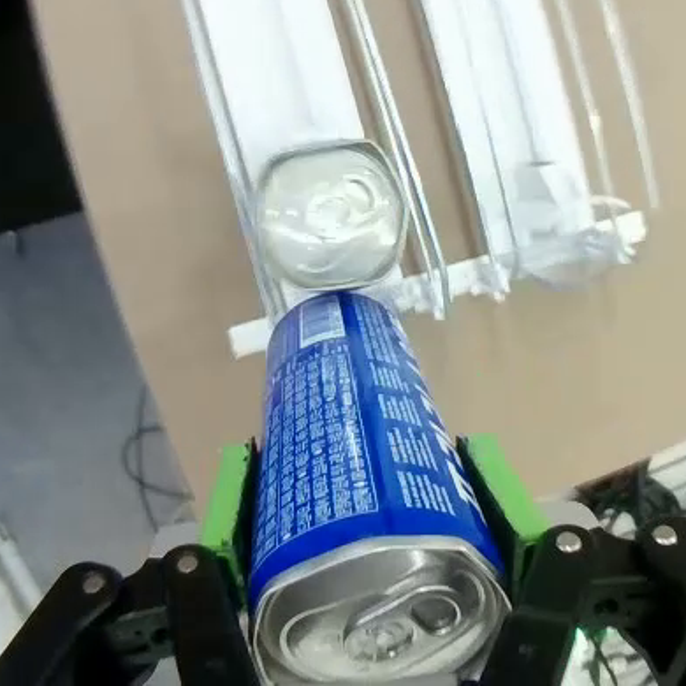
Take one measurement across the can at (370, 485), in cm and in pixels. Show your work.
True span ≈ 4.4 cm
Opposite edges: (258, 488), (469, 483)
Span in the image = sqrt((469 - 258)^2 + (488 - 483)^2) = 211 px
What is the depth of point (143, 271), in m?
0.344
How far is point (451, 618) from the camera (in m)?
0.105
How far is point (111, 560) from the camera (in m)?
1.370
